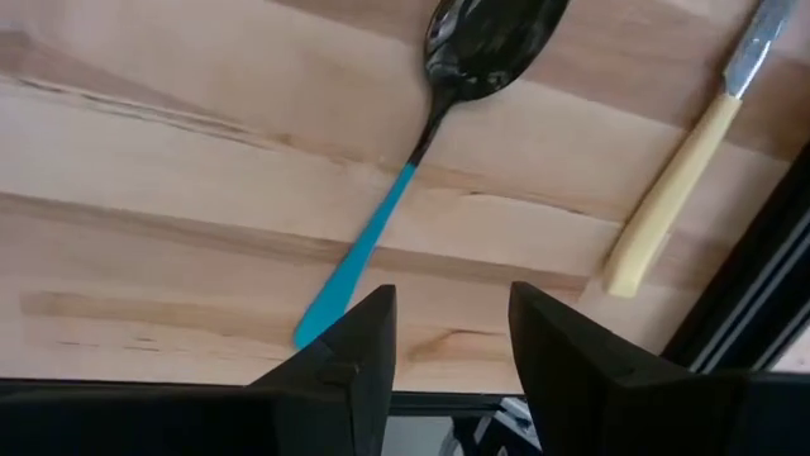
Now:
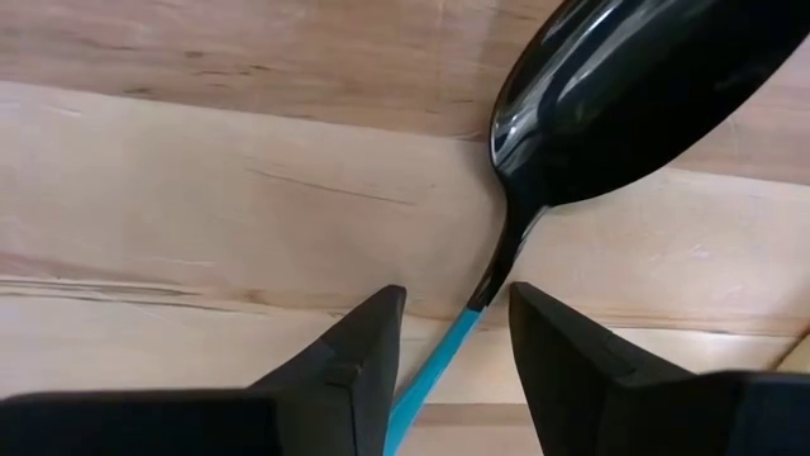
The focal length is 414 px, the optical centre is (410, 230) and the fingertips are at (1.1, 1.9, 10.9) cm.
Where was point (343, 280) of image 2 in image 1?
[338, 135]
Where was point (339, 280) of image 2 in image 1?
[336, 135]
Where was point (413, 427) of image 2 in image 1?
[366, 267]
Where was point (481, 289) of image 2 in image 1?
[414, 154]
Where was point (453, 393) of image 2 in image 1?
[393, 237]
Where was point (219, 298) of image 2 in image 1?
[265, 138]
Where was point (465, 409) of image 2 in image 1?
[401, 255]
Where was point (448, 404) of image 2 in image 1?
[389, 248]
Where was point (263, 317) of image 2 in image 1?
[292, 157]
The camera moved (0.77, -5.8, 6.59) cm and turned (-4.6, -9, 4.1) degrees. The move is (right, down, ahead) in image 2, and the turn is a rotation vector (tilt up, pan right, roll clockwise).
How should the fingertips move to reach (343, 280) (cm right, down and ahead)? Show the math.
Match in image 1: (338, 135)
Lens distortion: small
Without the rotation = (338, 135) rotated by (4.6, 9, -4.1) degrees = (395, 104)
Disparity in y = 104 - 280 = -176 px
Pixels from centre = 104 - 230 = -126 px
Depth = (focal length * move down - pixels from centre * move ahead) / disparity = (414 * (-5.8) - (-126) * 6.59) / (-176) = (-2401.2 - (-830.34)) / (-176) = -1570.86 / (-176) = 8.9 cm
Right of the camera = (x - centre x) * depth / focal length = (343 - 410) * 8.9 / 414 = -1.4 cm
Down from the camera = (y - centre y) * depth / focal length = (280 - 230) * 8.9 / 414 = 1.1 cm
Offset = (right, down, depth) - fingertips = (-1.4, 1.1, 8.9) - (1.1, 1.9, 10.9) = (-2.5, -0.8, -2.0) cm
Between the fingers? maybe
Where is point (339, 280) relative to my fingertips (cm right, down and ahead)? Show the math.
Match in image 1: (336, 135)
Lens distortion: small
Without the rotation = (336, 135) rotated by (4.6, 9, -4.1) degrees = (393, 104)
Disparity in y = 104 - 280 = -176 px
Pixels from centre = 104 - 230 = -126 px
Depth = (focal length * move down - pixels from centre * move ahead) / disparity = (414 * (-5.8) - (-126) * 6.59) / (-176) = (-2401.2 - (-830.34)) / (-176) = -1570.86 / (-176) = 8.9 cm
Right of the camera = (x - centre x) * depth / focal length = (339 - 410) * 8.9 / 414 = -1.5 cm
Down from the camera = (y - centre y) * depth / focal length = (280 - 230) * 8.9 / 414 = 1.1 cm
Offset = (right, down, depth) - fingertips = (-1.5, 1.1, 8.9) - (1.1, 1.9, 10.9) = (-2.6, -0.8, -2.0) cm
Between the fingers? maybe
